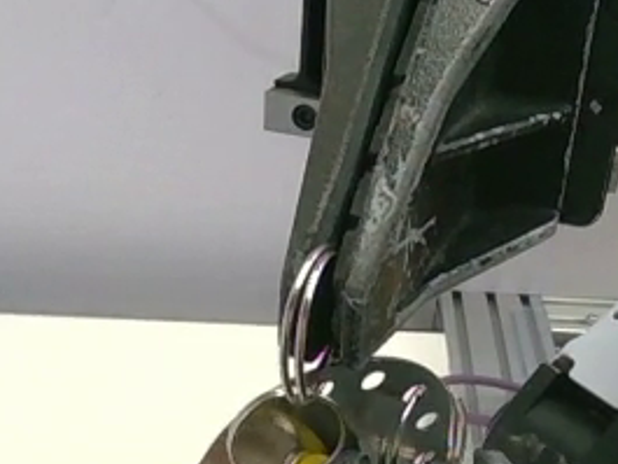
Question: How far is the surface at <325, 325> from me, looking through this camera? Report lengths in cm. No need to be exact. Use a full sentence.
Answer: From the lens, the surface at <325, 325> is about 13 cm away.

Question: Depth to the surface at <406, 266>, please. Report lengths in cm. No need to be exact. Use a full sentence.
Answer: The z-distance from the camera to the surface at <406, 266> is 14 cm.

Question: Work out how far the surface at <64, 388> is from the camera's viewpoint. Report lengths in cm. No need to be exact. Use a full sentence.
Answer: The z-distance from the camera to the surface at <64, 388> is 67 cm.

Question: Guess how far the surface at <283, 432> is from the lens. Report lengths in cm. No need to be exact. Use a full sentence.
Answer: Along the camera's viewing axis, the surface at <283, 432> is 15 cm out.

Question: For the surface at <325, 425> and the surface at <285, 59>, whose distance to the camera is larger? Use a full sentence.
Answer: Measured from the camera, the farther of the surface at <325, 425> and the surface at <285, 59> is the surface at <285, 59>.

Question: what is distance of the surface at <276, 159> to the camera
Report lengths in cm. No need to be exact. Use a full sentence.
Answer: The surface at <276, 159> sits 71 cm from the camera.

